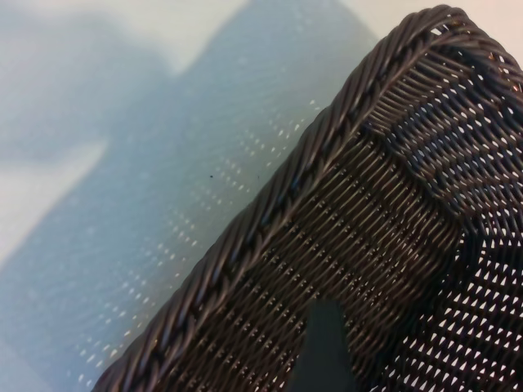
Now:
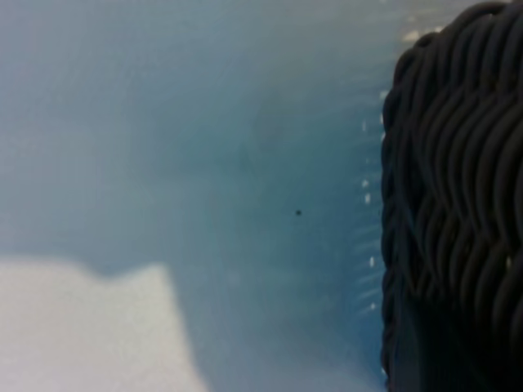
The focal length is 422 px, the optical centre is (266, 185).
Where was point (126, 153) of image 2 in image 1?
[123, 120]
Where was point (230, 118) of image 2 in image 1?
[171, 103]
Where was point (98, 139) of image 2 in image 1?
[110, 114]
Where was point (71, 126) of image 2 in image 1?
[99, 109]
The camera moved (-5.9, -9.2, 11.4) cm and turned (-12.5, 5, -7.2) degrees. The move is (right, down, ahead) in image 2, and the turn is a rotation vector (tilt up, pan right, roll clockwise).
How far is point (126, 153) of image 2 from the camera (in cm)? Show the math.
In image 1: (123, 120)
Lens distortion: small
Without the rotation = (123, 120) rotated by (12.5, -5, 7.2) degrees = (86, -5)
Disparity in y = -5 - 153 = -158 px
Pixels from centre = -5 - 185 = -190 px
Depth = (focal length * move down - pixels from centre * move ahead) / disparity = (422 * (-9.2) - (-190) * 11.4) / (-158) = (-3882.4 - (-2166)) / (-158) = -1716.4 / (-158) = 10.9 cm
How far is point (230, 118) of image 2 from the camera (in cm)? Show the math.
In image 1: (171, 103)
Lens distortion: small
Without the rotation = (171, 103) rotated by (12.5, -5, 7.2) degrees = (141, -17)
Disparity in y = -17 - 118 = -135 px
Pixels from centre = -17 - 185 = -202 px
Depth = (focal length * move down - pixels from centre * move ahead) / disparity = (422 * (-9.2) - (-202) * 11.4) / (-135) = (-3882.4 - (-2302.8)) / (-135) = -1579.6 / (-135) = 11.7 cm
